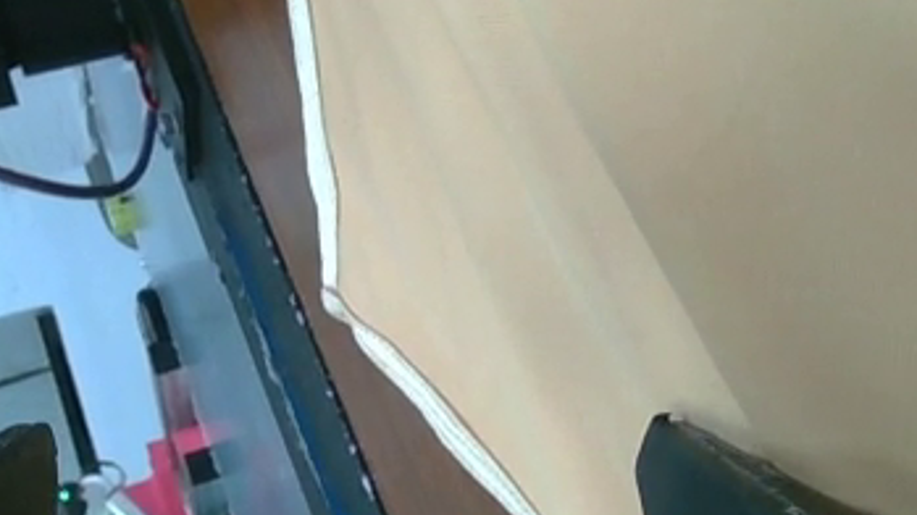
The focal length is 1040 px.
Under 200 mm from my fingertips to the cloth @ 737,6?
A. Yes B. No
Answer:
A
